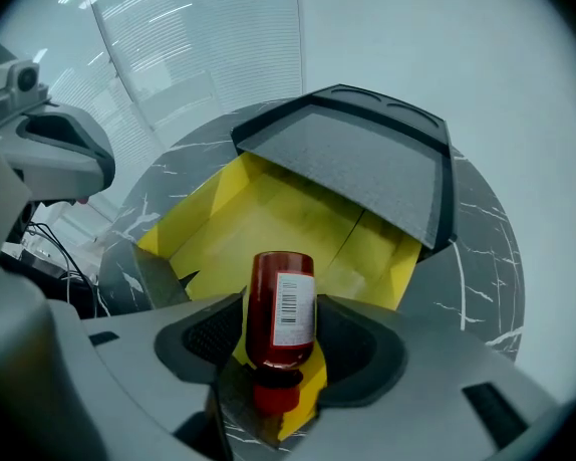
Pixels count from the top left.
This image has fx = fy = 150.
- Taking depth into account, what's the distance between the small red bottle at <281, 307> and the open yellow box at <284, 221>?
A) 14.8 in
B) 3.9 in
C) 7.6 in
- B
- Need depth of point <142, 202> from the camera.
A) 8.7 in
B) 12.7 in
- A
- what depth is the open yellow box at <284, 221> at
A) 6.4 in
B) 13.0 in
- A
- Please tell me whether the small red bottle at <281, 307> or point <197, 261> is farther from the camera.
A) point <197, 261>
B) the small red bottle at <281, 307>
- A
